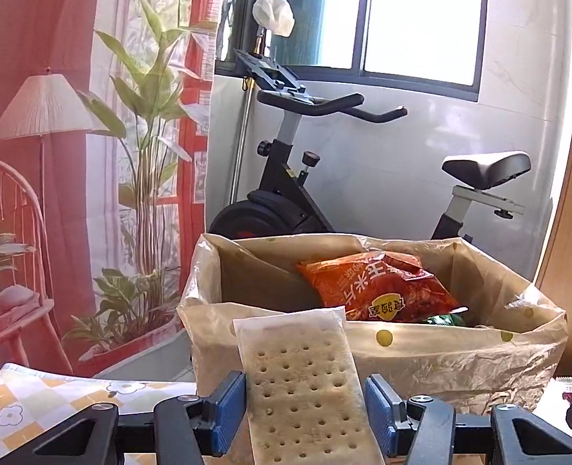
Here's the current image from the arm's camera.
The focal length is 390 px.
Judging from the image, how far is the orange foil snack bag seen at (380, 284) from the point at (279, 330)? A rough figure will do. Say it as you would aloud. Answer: Nineteen centimetres
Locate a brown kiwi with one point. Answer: Not found
